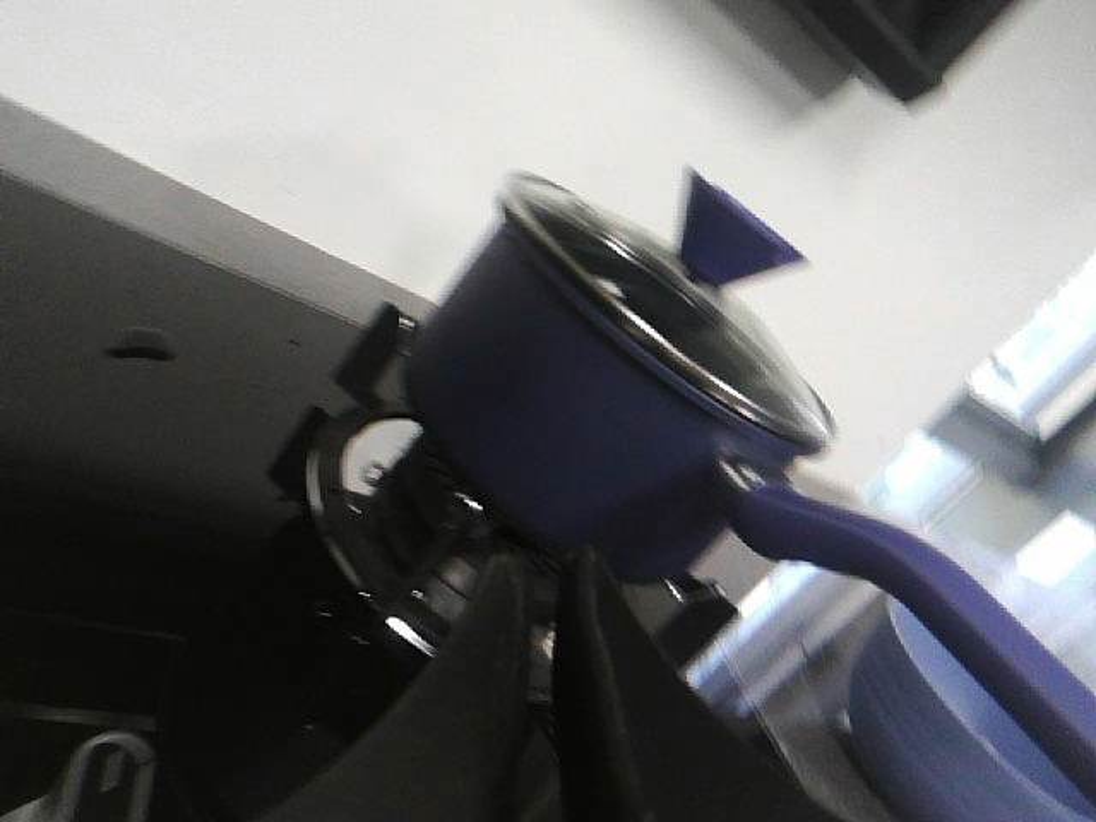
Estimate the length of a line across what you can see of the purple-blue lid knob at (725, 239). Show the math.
Physical size ≈ 3.2 cm
Endpoints: (695, 277), (749, 211)
Size in pixels = √((749 − 695)² + (277 − 211)²) = 85 px
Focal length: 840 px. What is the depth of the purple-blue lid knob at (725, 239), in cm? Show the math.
Distance = focal length × physical size ÷ size in pixels = 840 × 3.2 ÷ 85 = 31.6 cm
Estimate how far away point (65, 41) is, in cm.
45.7
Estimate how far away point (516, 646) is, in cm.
8.6
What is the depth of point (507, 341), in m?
0.28
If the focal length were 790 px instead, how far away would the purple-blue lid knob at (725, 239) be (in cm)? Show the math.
Distance = focal length × physical size ÷ size in pixels = 790 × 3.2 ÷ 85 = 29.7 cm
